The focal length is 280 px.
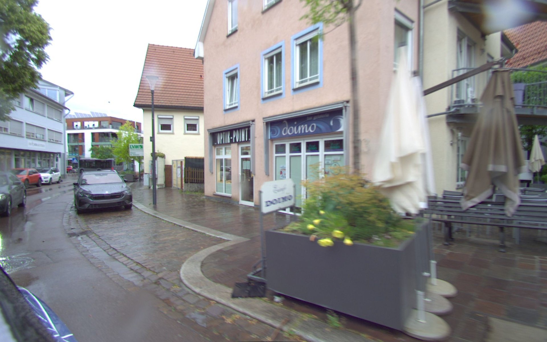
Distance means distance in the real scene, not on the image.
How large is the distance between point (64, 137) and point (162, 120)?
25.3 metres

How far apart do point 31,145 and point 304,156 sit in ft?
106

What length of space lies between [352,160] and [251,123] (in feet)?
14.5

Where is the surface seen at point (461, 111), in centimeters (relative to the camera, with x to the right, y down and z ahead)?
(474, -140, 701)

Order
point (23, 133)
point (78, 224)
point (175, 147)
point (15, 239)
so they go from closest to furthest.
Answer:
point (15, 239) → point (78, 224) → point (175, 147) → point (23, 133)

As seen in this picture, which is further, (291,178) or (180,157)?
(180,157)

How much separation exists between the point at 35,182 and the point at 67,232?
794 inches

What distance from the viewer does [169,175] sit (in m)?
19.9

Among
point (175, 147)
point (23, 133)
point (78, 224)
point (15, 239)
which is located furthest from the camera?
point (23, 133)

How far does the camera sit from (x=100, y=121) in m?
68.7

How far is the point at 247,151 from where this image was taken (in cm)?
1050

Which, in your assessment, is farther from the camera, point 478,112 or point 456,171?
point 456,171

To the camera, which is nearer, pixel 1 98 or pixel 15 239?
pixel 15 239

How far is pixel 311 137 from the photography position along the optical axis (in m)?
7.91

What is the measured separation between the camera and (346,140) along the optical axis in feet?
23.4

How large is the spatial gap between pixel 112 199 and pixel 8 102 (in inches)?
467

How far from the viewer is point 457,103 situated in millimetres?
7216

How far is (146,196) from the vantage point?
2065 cm

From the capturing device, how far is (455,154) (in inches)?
290

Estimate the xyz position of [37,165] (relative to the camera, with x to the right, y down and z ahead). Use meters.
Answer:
(-26.33, -0.49, 32.25)

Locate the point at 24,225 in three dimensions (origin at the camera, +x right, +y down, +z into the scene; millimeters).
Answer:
(-7533, 1643, 8737)

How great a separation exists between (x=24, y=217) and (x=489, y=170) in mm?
16501

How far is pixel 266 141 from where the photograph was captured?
9184mm
